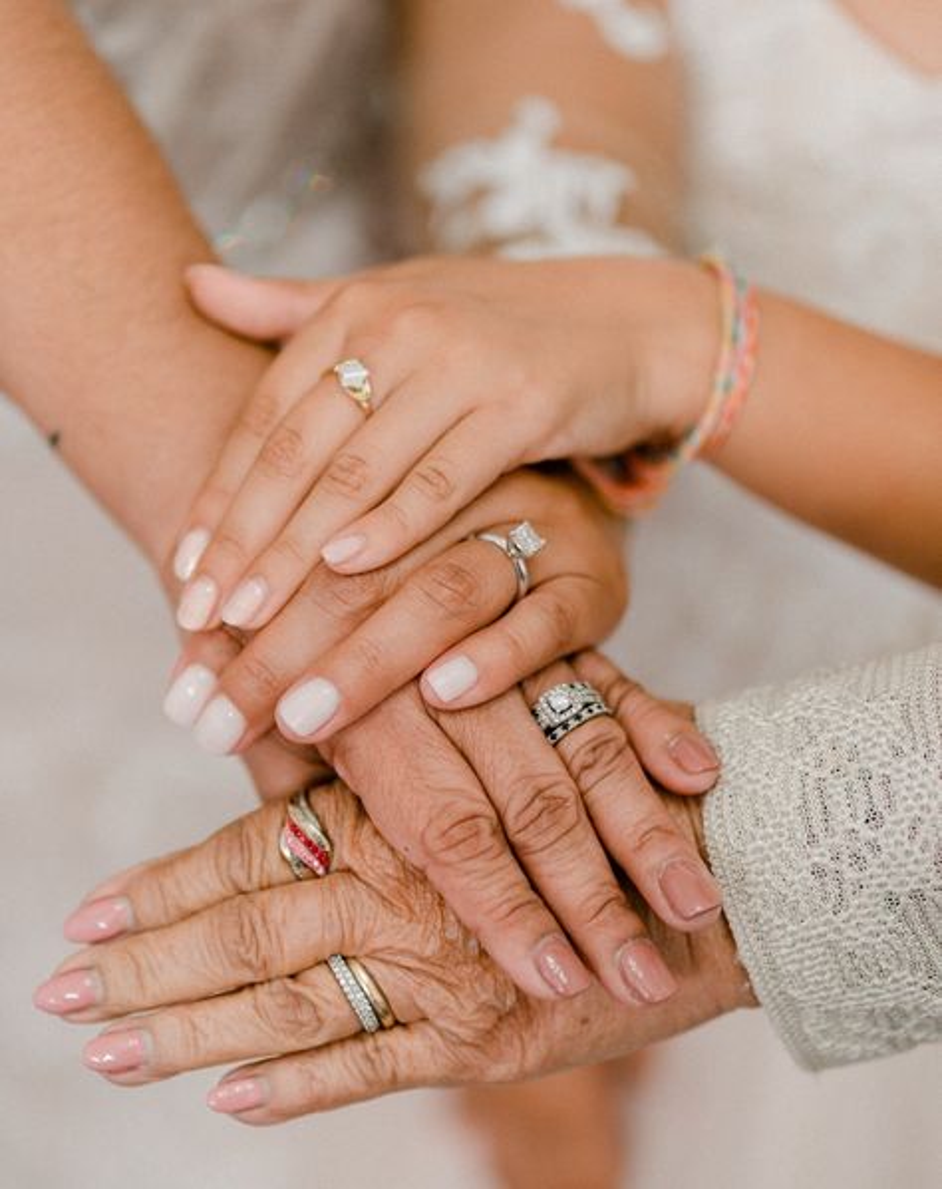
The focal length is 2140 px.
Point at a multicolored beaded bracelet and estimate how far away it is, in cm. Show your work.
Pixel: (718, 414)
Edges: (623, 511), (756, 295)
Apparent size = √((756 − 623)² + (511 − 295)²) = 254 px
Physical size ≈ 6.9 cm
Depth = focal length × physical size ÷ apparent size = 2140 × 6.9 ÷ 254 = 58.1 cm
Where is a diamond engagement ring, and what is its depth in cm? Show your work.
Pixel: (567, 708)
Edges: (537, 722), (601, 694)
Apparent size = √((601 − 537)² + (722 − 694)²) = 70 px
Physical size ≈ 1.7 cm
Depth = focal length × physical size ÷ apparent size = 2140 × 1.7 ÷ 70 = 52.0 cm
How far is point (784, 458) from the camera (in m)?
0.582
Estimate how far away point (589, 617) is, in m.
0.539
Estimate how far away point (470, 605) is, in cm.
51.2
